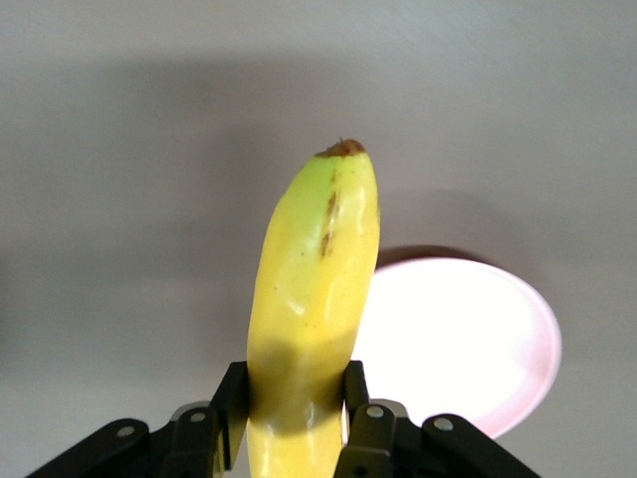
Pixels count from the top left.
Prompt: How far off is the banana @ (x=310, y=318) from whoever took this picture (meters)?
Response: 0.123 m

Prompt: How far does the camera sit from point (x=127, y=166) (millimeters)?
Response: 253 mm

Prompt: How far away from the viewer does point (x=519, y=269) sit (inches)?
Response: 11.3 in

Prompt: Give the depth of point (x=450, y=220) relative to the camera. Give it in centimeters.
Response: 26.9 cm

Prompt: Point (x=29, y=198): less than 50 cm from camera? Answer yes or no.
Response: yes

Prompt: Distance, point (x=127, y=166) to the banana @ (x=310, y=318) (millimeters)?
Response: 195 mm

